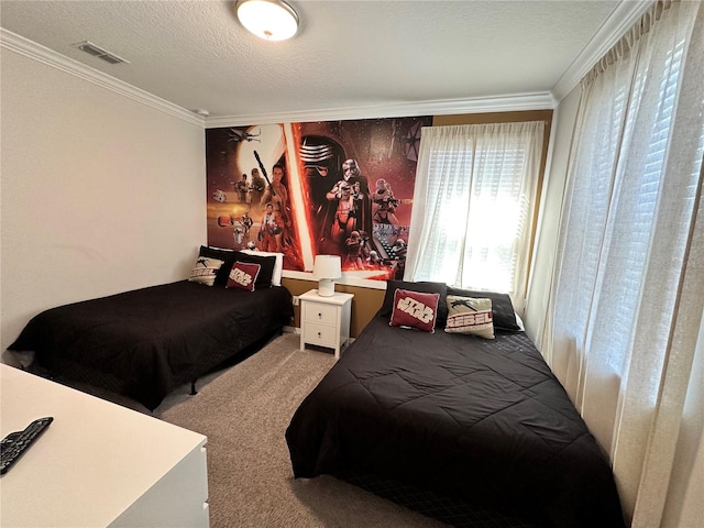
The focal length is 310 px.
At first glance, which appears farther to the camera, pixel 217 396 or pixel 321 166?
pixel 321 166

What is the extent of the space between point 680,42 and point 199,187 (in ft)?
12.9

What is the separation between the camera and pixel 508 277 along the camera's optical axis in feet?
8.81

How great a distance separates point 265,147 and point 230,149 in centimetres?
48

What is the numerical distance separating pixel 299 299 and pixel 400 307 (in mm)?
1239

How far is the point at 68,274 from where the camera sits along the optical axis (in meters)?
2.45

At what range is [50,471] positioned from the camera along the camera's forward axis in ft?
2.40

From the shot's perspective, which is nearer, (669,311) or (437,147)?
(669,311)

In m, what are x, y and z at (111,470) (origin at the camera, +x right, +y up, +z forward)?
(-0.59, -0.50, 0.74)

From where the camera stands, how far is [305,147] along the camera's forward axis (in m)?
3.23

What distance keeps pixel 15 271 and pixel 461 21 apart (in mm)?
3305

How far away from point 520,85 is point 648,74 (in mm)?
1244

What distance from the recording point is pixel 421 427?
1348mm

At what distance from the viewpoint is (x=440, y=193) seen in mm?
2791

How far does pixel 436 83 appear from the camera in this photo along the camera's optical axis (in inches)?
93.0

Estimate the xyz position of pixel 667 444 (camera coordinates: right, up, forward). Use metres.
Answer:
(1.02, -0.58, 0.98)

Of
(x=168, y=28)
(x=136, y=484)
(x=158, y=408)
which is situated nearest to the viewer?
(x=136, y=484)

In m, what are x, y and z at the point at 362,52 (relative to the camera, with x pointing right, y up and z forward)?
(0.07, 1.36, 1.96)

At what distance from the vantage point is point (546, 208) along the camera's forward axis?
2529 millimetres

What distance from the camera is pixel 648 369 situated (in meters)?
1.07

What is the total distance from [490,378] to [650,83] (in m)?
1.53

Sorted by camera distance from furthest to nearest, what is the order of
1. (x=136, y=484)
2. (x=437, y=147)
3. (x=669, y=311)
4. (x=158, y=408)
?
1. (x=437, y=147)
2. (x=158, y=408)
3. (x=669, y=311)
4. (x=136, y=484)

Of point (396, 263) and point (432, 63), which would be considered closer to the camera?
point (432, 63)
